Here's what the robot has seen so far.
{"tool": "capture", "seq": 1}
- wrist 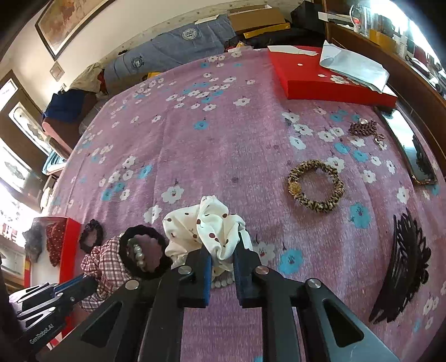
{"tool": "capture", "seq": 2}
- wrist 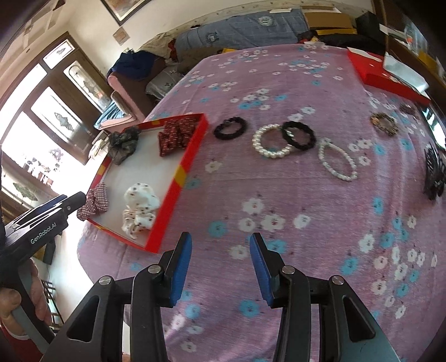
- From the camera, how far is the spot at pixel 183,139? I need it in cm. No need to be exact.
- Approximately 29 cm.
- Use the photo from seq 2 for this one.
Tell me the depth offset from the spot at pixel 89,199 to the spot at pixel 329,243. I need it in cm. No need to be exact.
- Approximately -14 cm.
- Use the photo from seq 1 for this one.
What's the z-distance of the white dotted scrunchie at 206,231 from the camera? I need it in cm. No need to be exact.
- Approximately 11 cm.
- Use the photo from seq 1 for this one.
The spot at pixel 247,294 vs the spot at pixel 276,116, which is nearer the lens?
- The spot at pixel 247,294.
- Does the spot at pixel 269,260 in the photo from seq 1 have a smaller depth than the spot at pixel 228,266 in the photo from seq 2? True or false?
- True.
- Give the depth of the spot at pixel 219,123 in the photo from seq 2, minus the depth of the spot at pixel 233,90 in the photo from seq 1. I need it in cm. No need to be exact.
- 4 cm.
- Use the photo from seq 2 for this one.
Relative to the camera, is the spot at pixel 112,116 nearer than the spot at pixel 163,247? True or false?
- False.
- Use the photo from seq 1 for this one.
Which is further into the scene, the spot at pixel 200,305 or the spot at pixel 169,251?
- The spot at pixel 169,251.
